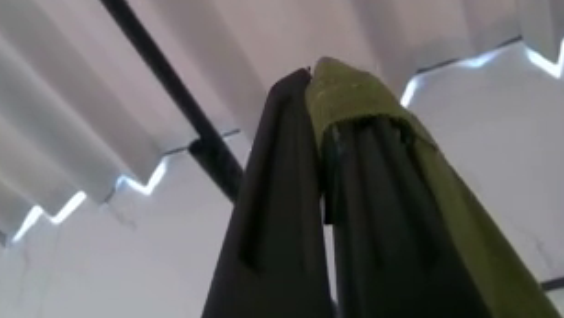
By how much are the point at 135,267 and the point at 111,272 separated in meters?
0.08

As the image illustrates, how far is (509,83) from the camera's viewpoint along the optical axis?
1.51 meters

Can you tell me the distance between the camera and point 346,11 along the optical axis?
55.94 inches

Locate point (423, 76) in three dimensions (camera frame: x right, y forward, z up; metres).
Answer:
(0.387, 1.620, 0.227)

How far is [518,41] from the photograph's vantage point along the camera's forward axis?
1.55 metres

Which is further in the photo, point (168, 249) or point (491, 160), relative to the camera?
point (168, 249)

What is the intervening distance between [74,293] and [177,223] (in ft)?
1.13

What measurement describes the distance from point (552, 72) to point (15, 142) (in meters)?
1.44

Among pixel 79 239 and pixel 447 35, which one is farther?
pixel 79 239

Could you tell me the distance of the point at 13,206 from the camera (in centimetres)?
185.9

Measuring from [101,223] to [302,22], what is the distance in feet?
2.80

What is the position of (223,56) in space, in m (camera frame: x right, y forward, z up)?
(-0.149, 1.515, 0.266)

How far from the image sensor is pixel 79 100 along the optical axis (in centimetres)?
158.5

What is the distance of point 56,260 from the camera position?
1.77 meters

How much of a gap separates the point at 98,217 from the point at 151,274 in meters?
0.31

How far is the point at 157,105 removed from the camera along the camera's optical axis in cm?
168.0

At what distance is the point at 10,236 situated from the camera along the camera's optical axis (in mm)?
1891

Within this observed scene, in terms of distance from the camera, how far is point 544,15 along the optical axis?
1.41m

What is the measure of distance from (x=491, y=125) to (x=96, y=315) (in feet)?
3.69

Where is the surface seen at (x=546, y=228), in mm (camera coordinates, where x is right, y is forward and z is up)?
(552, 1276, -142)
